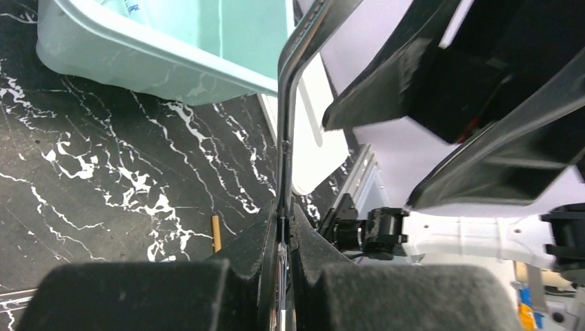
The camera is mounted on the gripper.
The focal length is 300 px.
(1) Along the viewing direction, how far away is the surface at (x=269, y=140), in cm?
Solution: 49.3
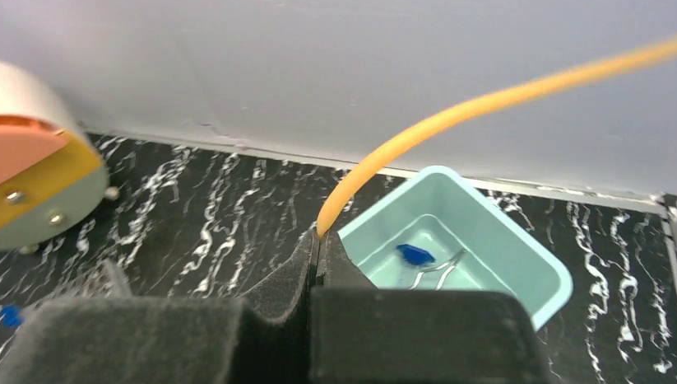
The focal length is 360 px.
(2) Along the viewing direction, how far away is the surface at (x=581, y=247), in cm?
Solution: 53.4
